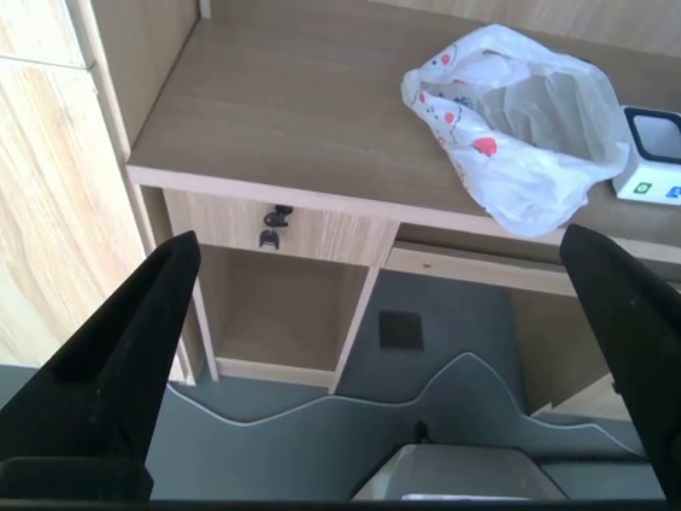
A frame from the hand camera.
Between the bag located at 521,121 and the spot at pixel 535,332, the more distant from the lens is the spot at pixel 535,332.
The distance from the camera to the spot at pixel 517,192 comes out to 503 millimetres.
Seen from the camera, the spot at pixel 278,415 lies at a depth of 1060 millimetres.
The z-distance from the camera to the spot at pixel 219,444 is 1008 millimetres.
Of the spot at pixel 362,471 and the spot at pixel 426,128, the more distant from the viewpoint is the spot at pixel 362,471.
